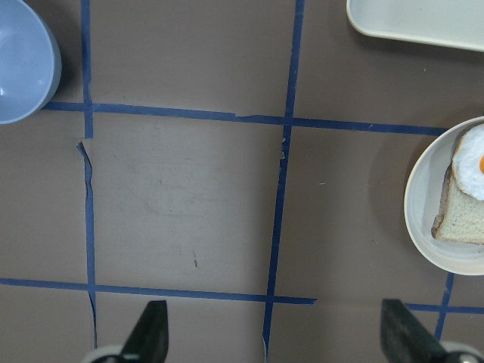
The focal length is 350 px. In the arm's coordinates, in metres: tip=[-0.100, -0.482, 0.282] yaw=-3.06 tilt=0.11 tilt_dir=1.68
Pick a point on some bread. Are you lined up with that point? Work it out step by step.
Bread: at (459, 219)
Going straight down, the gripper lands at: (253, 179)
Gap right in the picture ≈ 0.254 m
Gap up in the picture ≈ -0.049 m
Picture right, in the arm's axes = (cos(yaw), sin(yaw)) = (cos(-3.06), sin(-3.06)) = (-0.997, -0.082)
Picture up, in the arm's axes = (-sin(yaw), cos(yaw)) = (0.082, -0.997)
Move = gap right × picture right + gap up × picture up = 0.254 × (-0.997, -0.082) + (-0.049) × (0.082, -0.997) = (-0.257, 0.028) m
Target = tip + move = (-0.100, -0.482) + (-0.257, 0.028) = (-0.357, -0.454) m
Distance to move = √((-0.257)² + 0.028²) = 0.259 m
Lined up (within 0.02 m)? 0.259 ≥ 0.02, so no
